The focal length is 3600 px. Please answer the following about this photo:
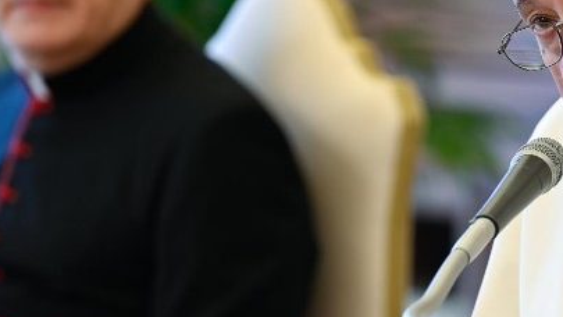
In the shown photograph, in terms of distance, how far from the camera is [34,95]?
7.32m

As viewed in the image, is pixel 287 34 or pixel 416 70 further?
pixel 416 70

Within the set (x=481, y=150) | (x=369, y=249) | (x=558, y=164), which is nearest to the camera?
(x=558, y=164)

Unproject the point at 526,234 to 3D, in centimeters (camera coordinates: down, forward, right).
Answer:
(10, 479, 33)

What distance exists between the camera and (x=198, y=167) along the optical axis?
636 centimetres

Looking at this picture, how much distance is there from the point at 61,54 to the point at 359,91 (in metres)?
0.74

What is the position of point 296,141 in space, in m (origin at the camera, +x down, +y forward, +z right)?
(-0.03, 6.84, 0.03)

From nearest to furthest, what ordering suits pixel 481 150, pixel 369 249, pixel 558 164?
pixel 558 164
pixel 369 249
pixel 481 150

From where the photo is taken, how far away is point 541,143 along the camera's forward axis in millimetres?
3594

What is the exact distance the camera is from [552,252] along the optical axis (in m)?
4.71

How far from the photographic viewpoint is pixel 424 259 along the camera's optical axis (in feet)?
38.3

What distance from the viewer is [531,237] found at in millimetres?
4782

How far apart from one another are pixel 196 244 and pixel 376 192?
1.20 feet

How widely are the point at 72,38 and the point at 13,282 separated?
1.69 ft

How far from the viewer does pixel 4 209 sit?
6941mm

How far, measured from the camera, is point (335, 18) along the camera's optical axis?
6.99 metres

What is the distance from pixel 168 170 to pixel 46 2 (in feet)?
2.19

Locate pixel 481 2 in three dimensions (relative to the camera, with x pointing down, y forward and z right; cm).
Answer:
(-47, 1074, 60)

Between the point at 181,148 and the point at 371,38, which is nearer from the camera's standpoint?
the point at 181,148

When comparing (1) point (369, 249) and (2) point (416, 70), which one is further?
(2) point (416, 70)

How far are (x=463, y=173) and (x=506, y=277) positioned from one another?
5346 mm

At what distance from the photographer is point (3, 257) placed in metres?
6.77

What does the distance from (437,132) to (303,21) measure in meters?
2.66
